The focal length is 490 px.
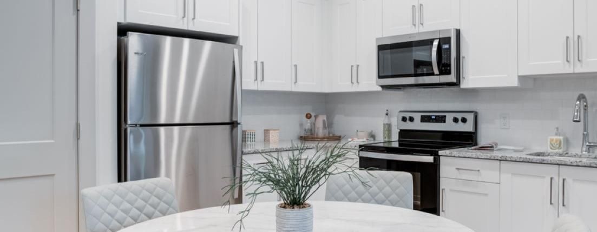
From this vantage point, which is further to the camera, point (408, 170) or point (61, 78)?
point (408, 170)

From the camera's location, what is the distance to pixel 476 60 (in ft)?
11.0

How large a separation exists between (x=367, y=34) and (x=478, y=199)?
166 cm

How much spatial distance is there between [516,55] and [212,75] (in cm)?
198

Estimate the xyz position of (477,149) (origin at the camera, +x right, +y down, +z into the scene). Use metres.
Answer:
(1.26, 0.24, 3.35)

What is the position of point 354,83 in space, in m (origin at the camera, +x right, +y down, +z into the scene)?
(0.48, -0.28, 4.18)

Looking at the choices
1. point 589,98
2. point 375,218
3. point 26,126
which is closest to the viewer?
point 375,218

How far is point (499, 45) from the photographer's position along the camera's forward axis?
126 inches

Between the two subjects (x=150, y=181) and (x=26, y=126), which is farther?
(x=26, y=126)

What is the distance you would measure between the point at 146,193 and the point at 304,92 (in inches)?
99.8

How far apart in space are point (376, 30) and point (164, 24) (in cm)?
167

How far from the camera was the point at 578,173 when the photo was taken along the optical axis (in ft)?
8.55

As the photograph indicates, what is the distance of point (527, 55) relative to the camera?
3.07 metres

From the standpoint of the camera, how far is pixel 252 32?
3916 millimetres

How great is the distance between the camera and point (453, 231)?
1.58 meters

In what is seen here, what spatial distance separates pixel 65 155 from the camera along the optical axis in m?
2.73

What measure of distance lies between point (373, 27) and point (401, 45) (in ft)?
1.21

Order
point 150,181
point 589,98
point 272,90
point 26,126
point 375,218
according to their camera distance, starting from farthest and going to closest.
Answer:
point 272,90, point 589,98, point 26,126, point 150,181, point 375,218

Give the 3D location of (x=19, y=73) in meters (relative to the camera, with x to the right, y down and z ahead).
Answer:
(-1.39, -0.21, 2.61)

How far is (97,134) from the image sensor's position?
2822 millimetres

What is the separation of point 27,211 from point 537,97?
10.5ft

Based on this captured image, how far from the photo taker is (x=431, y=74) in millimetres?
3524

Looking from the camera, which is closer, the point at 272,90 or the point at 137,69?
the point at 137,69
